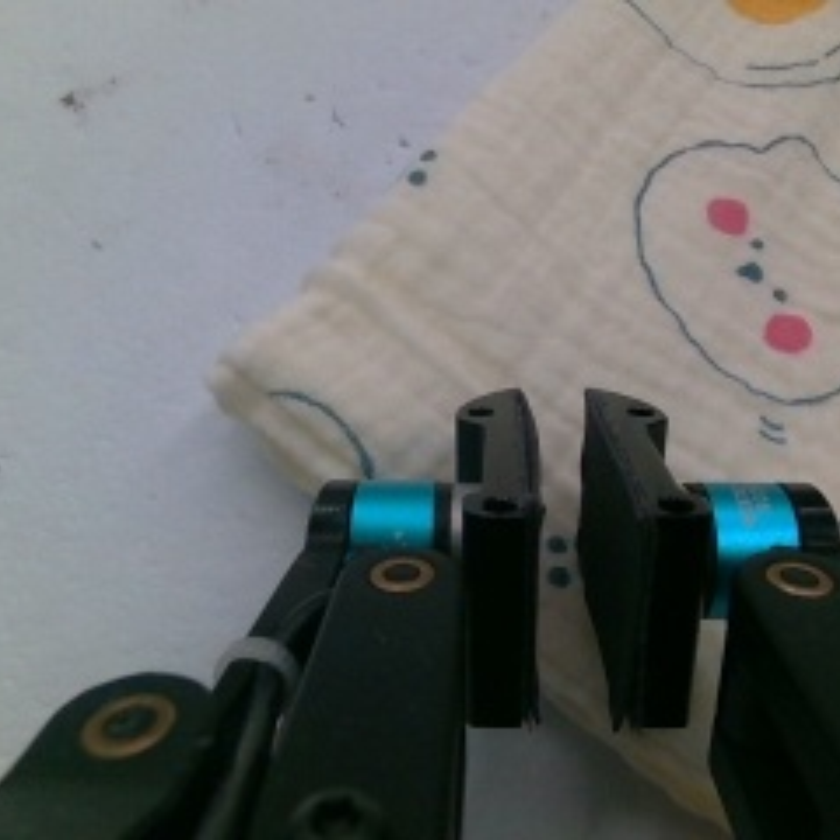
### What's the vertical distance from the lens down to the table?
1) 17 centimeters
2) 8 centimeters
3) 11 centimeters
3) 11 centimeters

